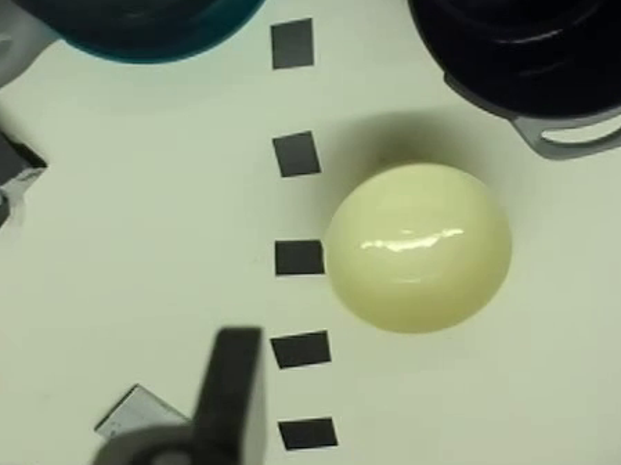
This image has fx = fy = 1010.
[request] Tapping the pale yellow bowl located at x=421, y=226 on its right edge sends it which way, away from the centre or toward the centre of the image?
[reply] toward the centre
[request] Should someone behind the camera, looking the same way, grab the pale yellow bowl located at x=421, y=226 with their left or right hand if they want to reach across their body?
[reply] left
